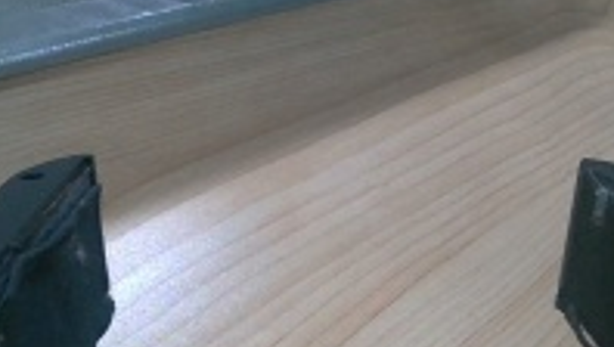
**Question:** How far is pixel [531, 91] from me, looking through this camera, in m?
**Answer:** Around 0.338 m.

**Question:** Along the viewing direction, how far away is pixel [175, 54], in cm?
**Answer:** It's about 24.8 cm away.

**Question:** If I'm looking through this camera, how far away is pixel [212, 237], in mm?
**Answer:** Approximately 210 mm.

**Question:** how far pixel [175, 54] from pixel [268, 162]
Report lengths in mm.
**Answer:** Roughly 54 mm in a straight line.

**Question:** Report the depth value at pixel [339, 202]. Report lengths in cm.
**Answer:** It's about 24.1 cm away.

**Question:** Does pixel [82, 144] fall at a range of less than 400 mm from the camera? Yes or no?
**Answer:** yes

